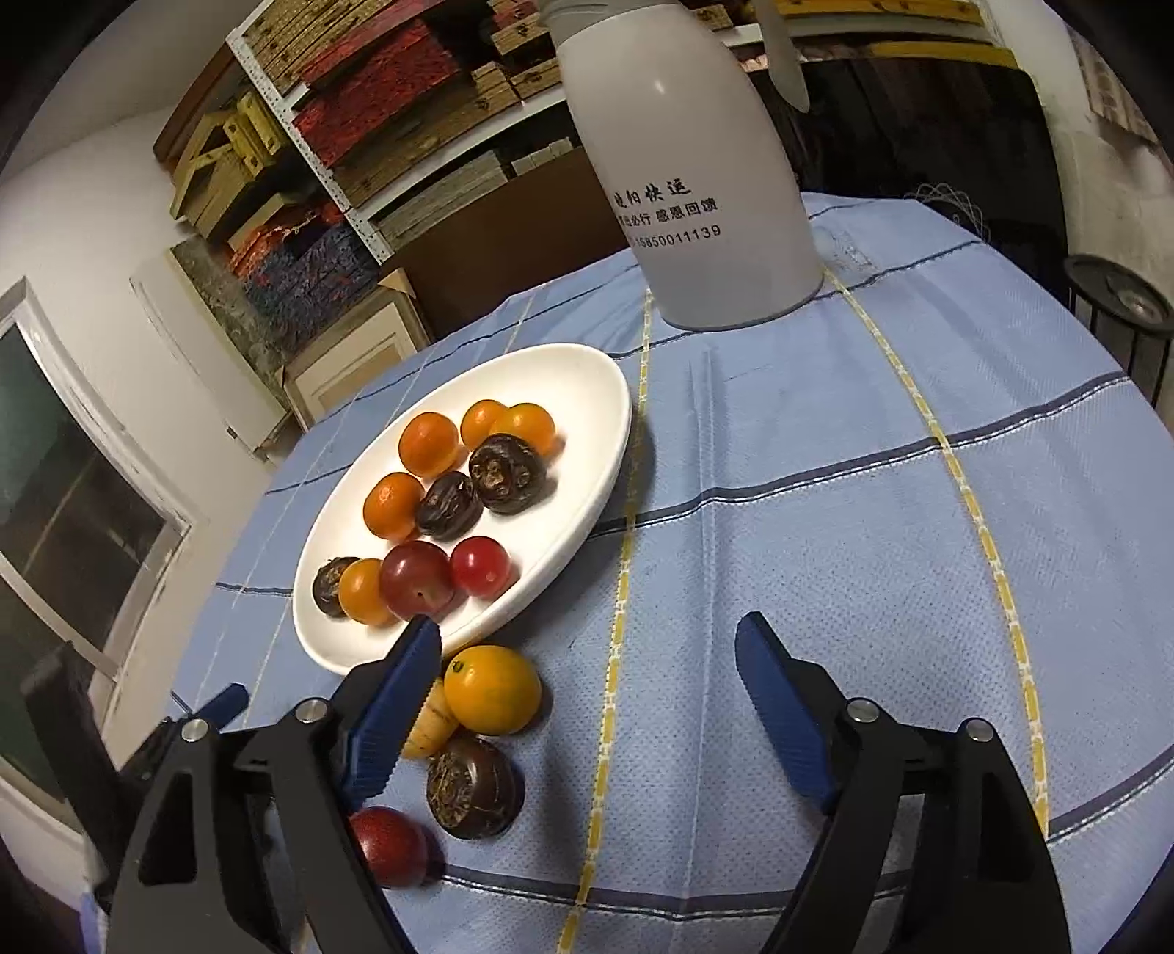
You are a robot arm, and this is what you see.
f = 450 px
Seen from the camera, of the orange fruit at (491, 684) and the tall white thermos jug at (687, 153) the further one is the tall white thermos jug.
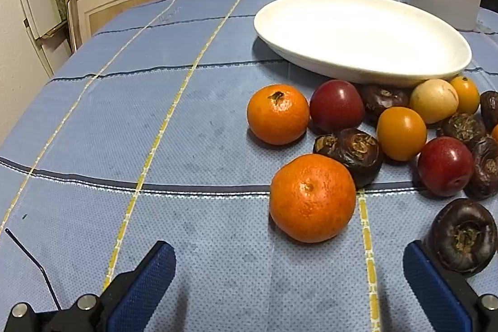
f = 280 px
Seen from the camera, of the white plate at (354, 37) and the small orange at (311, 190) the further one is the white plate.
